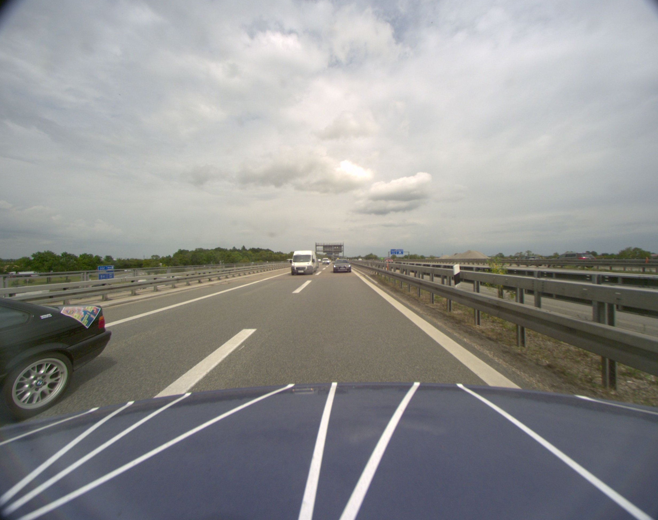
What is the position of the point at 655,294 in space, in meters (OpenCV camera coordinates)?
(5.02, 0.53, 3.62)

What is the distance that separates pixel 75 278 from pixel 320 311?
9746mm

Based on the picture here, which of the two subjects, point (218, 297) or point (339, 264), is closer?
point (218, 297)

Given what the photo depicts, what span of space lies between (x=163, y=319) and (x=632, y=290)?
10668 millimetres

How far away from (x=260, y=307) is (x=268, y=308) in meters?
0.31

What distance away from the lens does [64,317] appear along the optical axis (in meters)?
3.18

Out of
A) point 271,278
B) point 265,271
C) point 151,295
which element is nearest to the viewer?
point 151,295

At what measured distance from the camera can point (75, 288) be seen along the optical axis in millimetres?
8619

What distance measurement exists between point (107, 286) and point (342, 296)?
9.23m

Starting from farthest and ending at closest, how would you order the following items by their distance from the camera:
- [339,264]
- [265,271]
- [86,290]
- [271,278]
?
[265,271]
[339,264]
[271,278]
[86,290]

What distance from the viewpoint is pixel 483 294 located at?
377 inches

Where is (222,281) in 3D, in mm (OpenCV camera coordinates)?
(-8068, 1608, 18690)

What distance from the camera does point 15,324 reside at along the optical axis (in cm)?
299

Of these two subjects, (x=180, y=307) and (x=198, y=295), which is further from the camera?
(x=198, y=295)

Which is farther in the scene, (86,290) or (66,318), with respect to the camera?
(86,290)

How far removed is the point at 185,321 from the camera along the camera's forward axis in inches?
274

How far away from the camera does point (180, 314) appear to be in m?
7.88

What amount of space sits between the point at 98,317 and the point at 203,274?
1647 cm

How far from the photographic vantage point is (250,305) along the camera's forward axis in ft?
29.8

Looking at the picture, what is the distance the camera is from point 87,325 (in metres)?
3.21

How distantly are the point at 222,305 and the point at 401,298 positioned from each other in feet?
22.2

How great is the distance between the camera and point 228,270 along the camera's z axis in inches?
803

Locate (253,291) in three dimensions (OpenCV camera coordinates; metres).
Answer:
(-4.08, 1.69, 13.32)
